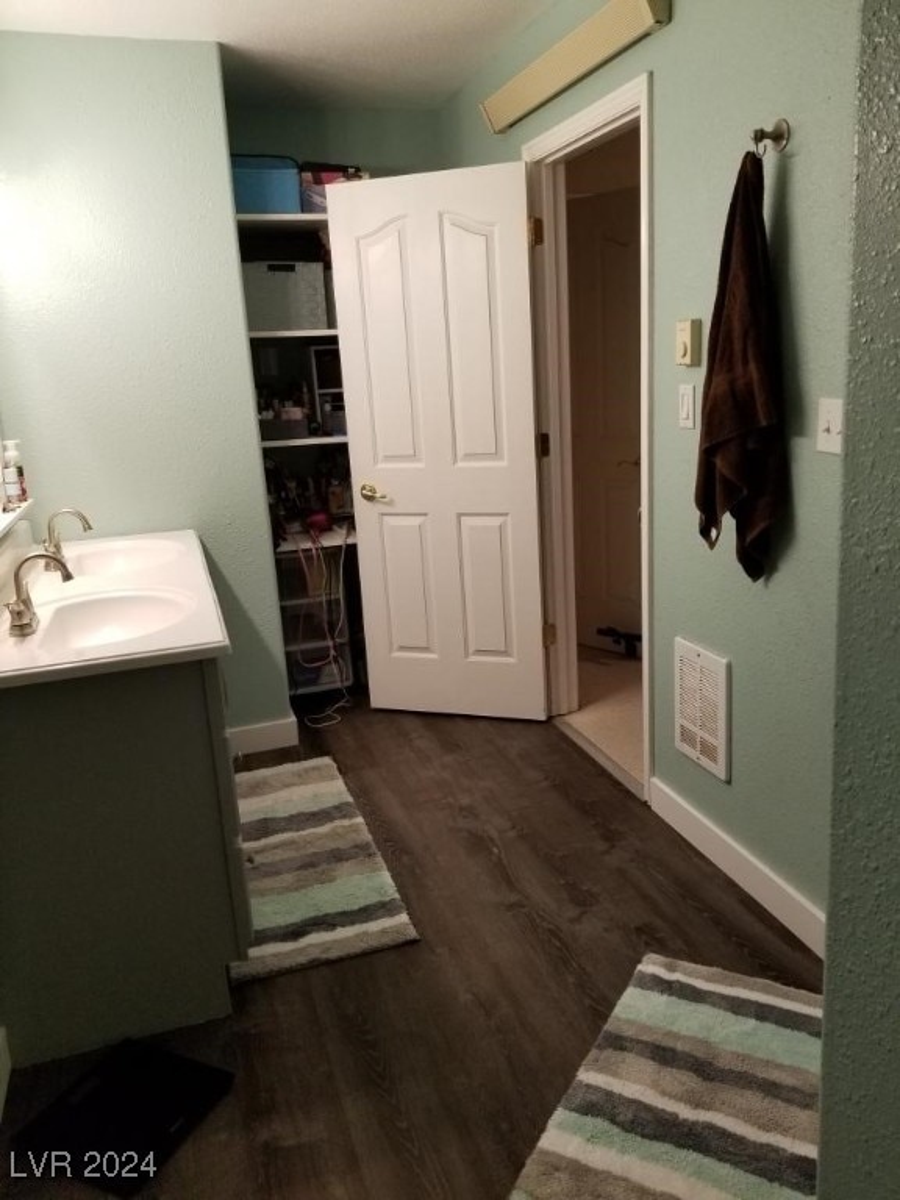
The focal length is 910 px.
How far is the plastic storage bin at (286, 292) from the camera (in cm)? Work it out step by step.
Endpoints: (244, 298), (327, 298)
Actual size ≈ 32.5 cm
Apparent size = 327 - 244 = 83 px
Distance = focal length * actual size / apparent size = 910 * 32.5 / 83 = 356.3 cm
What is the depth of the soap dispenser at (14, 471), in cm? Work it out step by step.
Endpoints: (7, 440), (13, 509)
Actual size ≈ 20.8 cm
Apparent size = sqrt((13 - 7)^2 + (509 - 440)^2) = 69 px
Distance = focal length * actual size / apparent size = 910 * 20.8 / 69 = 274.3 cm
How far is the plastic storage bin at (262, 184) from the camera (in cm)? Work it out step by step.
Endpoints: (232, 184), (301, 184)
Actual size ≈ 25.5 cm
Apparent size = 301 - 232 = 69 px
Distance = focal length * actual size / apparent size = 910 * 25.5 / 69 = 336.3 cm
